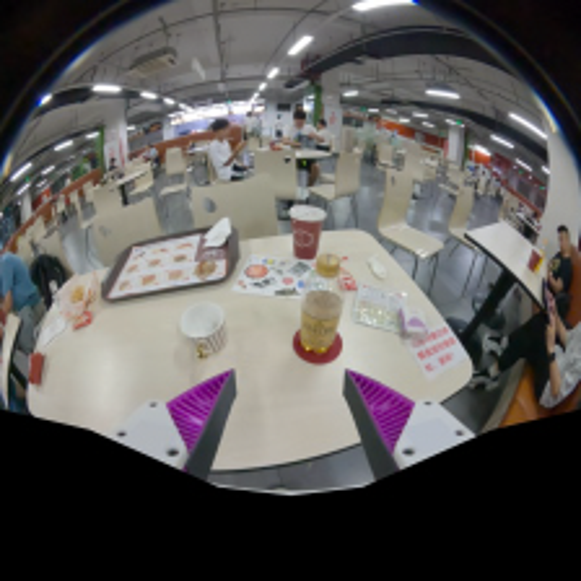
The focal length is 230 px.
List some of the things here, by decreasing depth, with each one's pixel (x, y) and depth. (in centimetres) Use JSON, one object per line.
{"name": "beige chair", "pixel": [175, 159], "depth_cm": 292.9}
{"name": "beige chair", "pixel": [348, 164], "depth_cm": 172.0}
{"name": "beige chair", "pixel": [278, 167], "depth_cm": 161.3}
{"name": "beige chair", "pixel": [392, 216], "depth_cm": 141.6}
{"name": "beige chair", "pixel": [250, 206], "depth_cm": 86.3}
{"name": "beige chair", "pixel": [112, 234], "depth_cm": 71.5}
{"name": "crumpled white napkin", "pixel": [219, 234], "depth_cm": 64.1}
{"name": "brown serving tray", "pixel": [232, 245], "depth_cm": 59.4}
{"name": "sticker sheet", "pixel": [167, 265], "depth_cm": 56.3}
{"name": "sticker sheet", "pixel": [260, 276], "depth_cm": 54.0}
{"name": "dark red paper cup", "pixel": [304, 221], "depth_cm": 50.9}
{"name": "white paper cup", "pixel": [203, 325], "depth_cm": 40.3}
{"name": "red round coaster", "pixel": [333, 354], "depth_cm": 38.1}
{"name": "red and white sign", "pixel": [439, 351], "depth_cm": 36.8}
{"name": "clear bottle with yellow liquid", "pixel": [322, 304], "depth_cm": 30.2}

